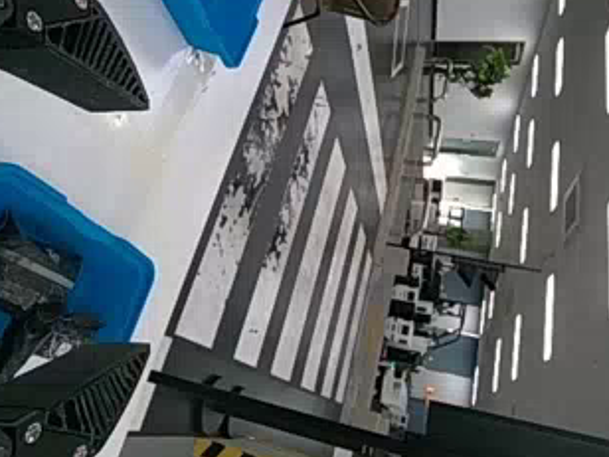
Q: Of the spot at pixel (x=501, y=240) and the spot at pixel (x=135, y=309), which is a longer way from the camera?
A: the spot at pixel (x=501, y=240)
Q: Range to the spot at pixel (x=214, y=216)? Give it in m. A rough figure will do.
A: 2.2 metres
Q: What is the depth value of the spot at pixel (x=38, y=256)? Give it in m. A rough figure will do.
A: 0.4 metres
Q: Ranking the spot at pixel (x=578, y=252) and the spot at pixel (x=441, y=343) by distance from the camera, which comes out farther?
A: the spot at pixel (x=441, y=343)
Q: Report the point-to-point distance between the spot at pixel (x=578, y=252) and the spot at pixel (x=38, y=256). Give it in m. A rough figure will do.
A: 6.3 metres
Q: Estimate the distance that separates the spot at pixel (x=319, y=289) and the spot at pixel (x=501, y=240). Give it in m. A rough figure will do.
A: 7.0 metres
